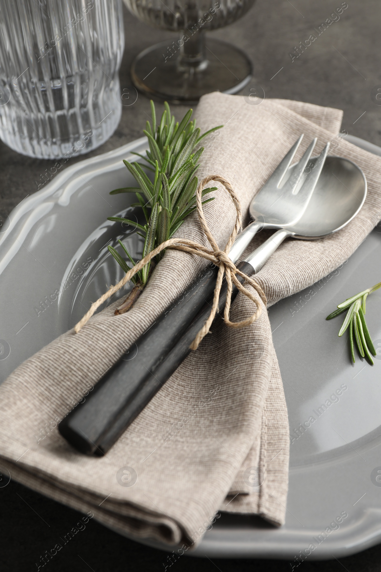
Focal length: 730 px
Width-wise, the knotted twine at (204,254) comes in at 54 mm.
Seen from the camera, of the knotted twine at (204,254) and the silver fork at (282,196) the further one is the silver fork.
Along the camera's viewing axis, the small rosemary sprig on plate at (164,185) is 301 mm out.
The real-world distance between the small rosemary sprig on plate at (164,185) and the knotted twine at (204,254) is approximately 35 mm.
The physical width of the silver fork at (282,196) comes out to 22 mm.
The physical width of the small rosemary sprig on plate at (164,185) comes out to 39 mm.
